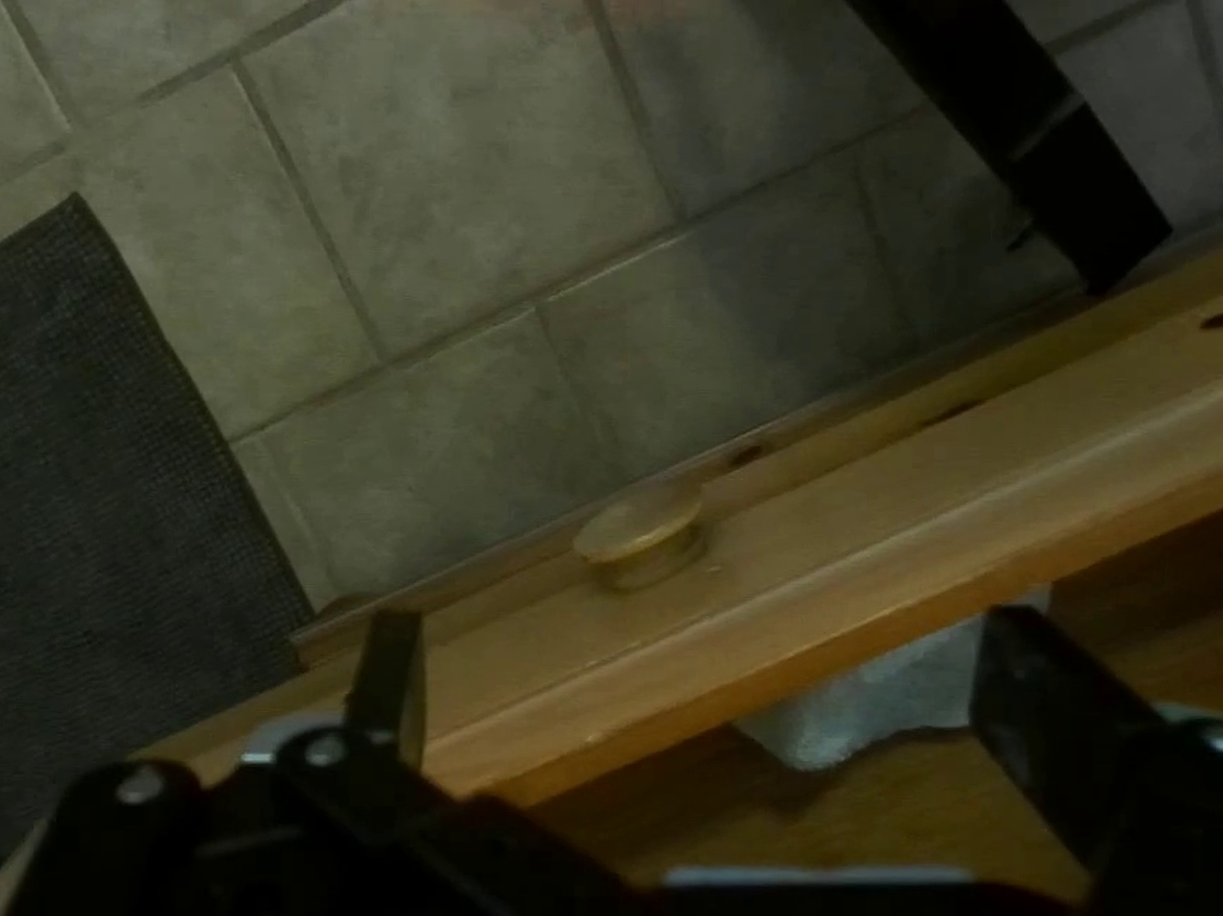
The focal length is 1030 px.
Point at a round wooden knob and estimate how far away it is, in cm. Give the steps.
Position in the image: (641, 539)
Opposite edges: (586, 561), (698, 515)
Size in the image = √((698 - 586)² + (561 - 515)²) = 121 px
Actual size ≈ 3.6 cm
Distance from the camera = focal length · actual size / size in the image = 1030 · 3.6 / 121 = 30.6 cm
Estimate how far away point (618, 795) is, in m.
0.415
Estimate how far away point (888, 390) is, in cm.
88.5
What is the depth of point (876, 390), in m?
0.905
